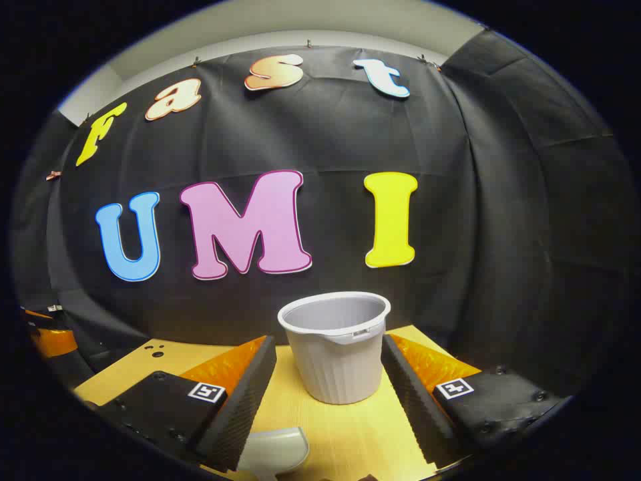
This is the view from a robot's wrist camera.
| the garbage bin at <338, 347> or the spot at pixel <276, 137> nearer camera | The garbage bin at <338, 347> |
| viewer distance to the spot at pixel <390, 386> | 36 cm |
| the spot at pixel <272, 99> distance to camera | 56 cm |
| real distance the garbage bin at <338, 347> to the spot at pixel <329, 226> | 40 cm |
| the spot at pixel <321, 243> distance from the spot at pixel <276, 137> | 40 cm |
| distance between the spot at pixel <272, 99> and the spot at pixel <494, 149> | 80 cm |
